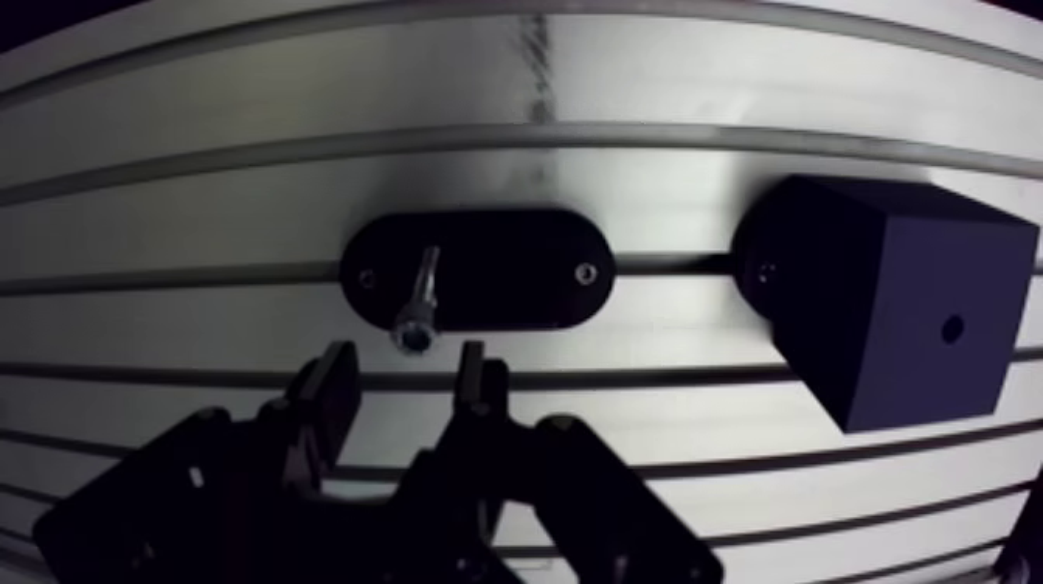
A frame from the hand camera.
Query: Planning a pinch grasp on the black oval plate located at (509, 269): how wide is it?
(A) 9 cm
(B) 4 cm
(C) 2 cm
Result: B
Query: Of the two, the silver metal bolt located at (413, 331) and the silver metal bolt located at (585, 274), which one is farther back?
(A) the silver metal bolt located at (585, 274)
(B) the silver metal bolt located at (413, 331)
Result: A
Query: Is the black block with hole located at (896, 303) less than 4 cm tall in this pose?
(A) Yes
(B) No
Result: B
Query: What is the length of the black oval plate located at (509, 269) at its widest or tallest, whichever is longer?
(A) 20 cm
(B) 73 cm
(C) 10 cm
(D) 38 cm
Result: C
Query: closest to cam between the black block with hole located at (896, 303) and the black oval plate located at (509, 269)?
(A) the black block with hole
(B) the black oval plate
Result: A
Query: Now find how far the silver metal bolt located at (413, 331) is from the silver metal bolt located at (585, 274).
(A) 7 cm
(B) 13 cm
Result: A
